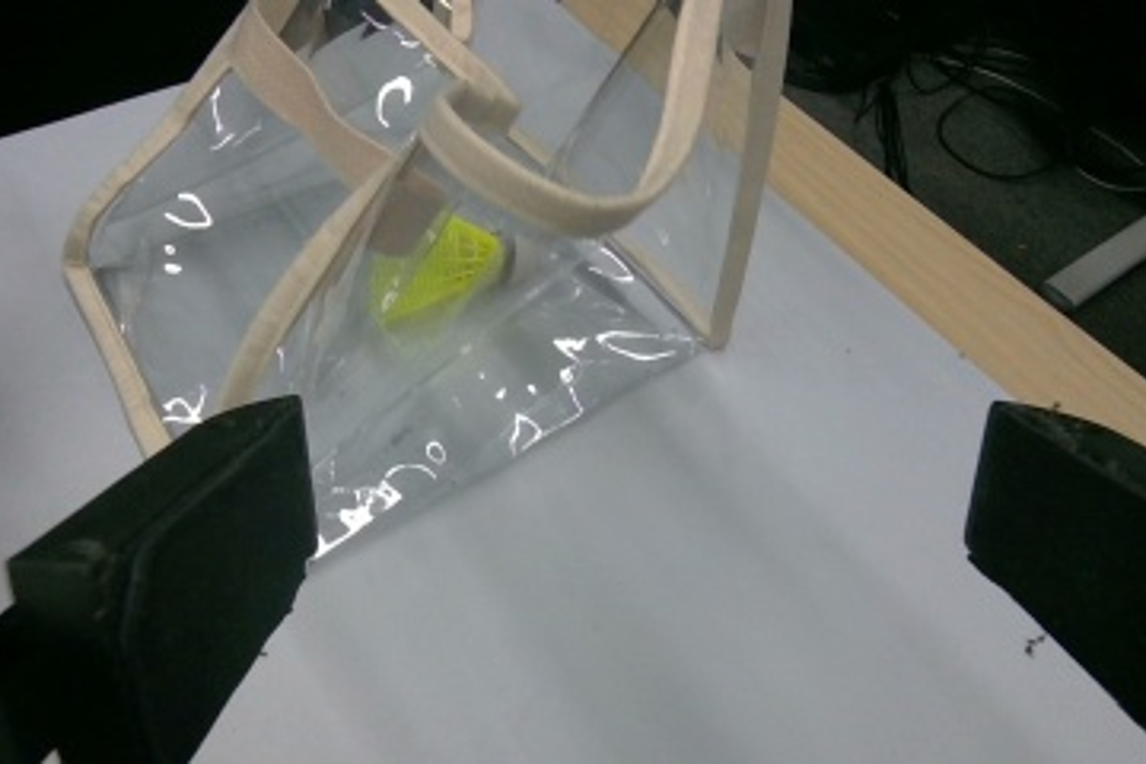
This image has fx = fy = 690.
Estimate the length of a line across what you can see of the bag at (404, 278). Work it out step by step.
Real size ≈ 32.0 cm
Opposite edges: (68, 278), (740, 278)
Size in pixels = 740 - 68 = 672 px
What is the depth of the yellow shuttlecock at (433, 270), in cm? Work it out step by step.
Real size ≈ 7.0 cm
Opposite edges: (373, 302), (497, 238)
Size in pixels = √((497 - 373)² + (302 - 238)²) = 140 px
Depth = focal length · real size / size in pixels = 690 · 7.0 / 140 = 34.5 cm
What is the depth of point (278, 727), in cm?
24.3
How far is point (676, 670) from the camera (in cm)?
26.3
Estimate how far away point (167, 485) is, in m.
0.065
